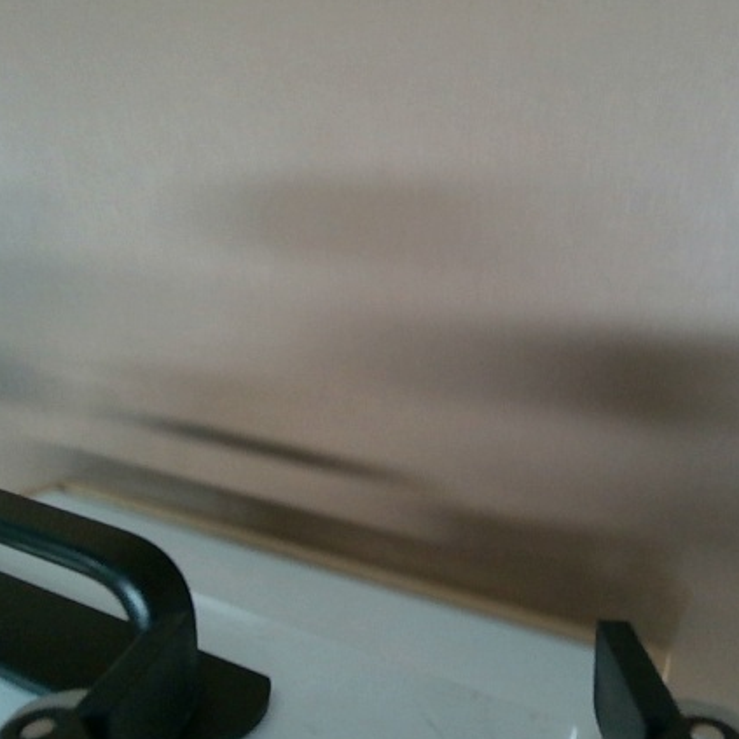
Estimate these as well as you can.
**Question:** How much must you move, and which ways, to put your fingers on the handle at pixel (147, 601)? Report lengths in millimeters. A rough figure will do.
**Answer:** 56 left, 13 up and 11 back

